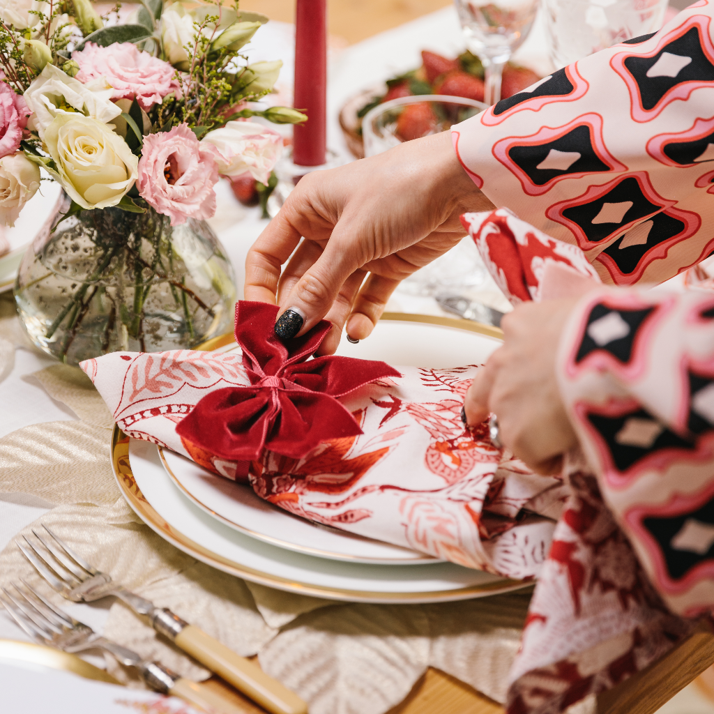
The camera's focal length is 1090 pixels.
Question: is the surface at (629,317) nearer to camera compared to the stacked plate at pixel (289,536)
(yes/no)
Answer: Yes

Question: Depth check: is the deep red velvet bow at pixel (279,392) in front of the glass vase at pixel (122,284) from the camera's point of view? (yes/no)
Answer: Yes

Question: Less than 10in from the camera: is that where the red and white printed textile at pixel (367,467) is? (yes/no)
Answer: No

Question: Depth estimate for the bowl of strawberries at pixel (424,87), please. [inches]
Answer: Approximately 42.4in

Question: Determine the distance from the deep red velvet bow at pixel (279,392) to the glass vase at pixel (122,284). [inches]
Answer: Approximately 6.5in

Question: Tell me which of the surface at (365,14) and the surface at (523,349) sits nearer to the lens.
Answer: The surface at (523,349)

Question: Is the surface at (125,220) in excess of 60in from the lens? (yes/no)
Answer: No

